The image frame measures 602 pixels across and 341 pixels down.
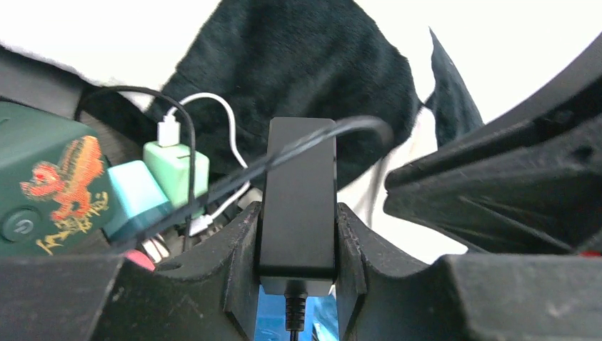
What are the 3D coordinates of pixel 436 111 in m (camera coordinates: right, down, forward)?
(0.109, -0.048, 0.248)

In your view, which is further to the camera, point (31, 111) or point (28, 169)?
point (31, 111)

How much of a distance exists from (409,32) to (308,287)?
18.2 centimetres

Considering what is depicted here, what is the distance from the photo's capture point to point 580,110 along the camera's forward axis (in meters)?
0.13

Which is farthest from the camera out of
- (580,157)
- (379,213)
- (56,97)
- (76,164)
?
(379,213)

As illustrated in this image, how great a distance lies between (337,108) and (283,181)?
0.09 metres

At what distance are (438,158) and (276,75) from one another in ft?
0.33

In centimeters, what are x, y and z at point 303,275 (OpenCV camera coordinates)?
(0.1, 3.7, 10.7)

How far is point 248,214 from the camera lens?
0.12 m

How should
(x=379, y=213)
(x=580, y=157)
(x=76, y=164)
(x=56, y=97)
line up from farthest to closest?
1. (x=379, y=213)
2. (x=56, y=97)
3. (x=76, y=164)
4. (x=580, y=157)

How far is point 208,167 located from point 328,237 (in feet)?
0.38

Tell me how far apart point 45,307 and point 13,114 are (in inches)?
5.71

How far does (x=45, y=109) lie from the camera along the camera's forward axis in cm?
17.5

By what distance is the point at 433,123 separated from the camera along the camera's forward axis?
0.22 m

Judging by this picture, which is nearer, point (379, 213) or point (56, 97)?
point (56, 97)

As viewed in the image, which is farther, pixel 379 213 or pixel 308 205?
pixel 379 213

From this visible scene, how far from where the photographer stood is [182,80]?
0.585 feet

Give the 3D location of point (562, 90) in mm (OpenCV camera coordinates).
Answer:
(112, -34, 130)

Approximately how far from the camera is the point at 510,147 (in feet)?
0.46

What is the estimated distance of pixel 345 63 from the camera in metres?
0.18

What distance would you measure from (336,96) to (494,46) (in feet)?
1.25

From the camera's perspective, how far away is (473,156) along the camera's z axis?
5.82 inches

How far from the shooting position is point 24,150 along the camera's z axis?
0.12m
